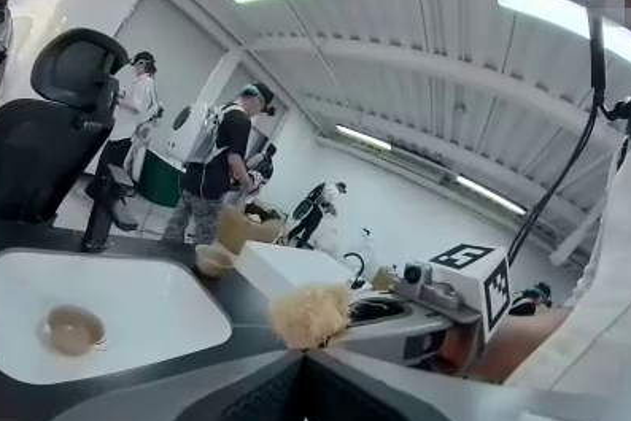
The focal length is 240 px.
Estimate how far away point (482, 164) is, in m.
2.916
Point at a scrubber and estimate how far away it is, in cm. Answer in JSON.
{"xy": [313, 313], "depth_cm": 14.2}
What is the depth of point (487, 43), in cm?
131.4
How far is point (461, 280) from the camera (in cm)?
18.5
